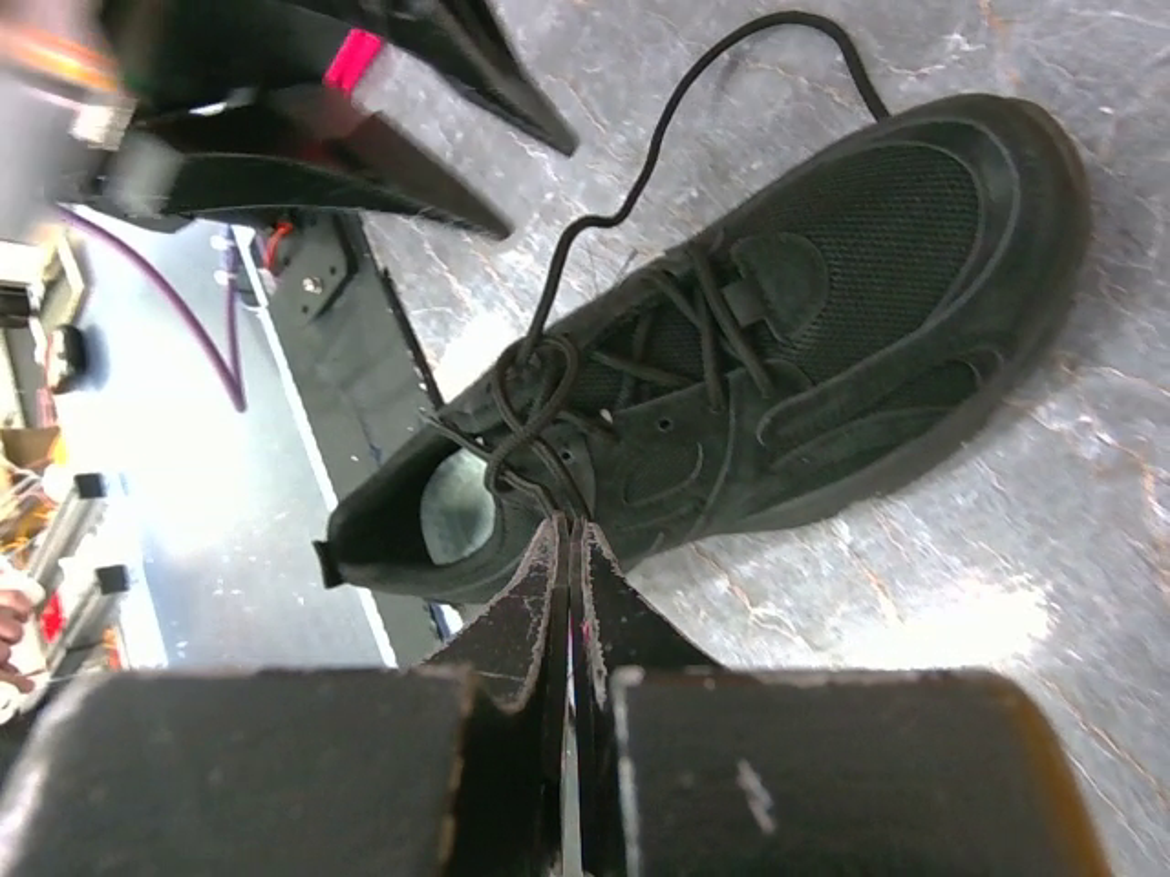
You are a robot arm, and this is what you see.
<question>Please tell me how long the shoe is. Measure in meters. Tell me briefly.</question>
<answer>My estimate is 0.243 m.</answer>
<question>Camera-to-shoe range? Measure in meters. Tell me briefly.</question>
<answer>0.197 m, roughly.</answer>
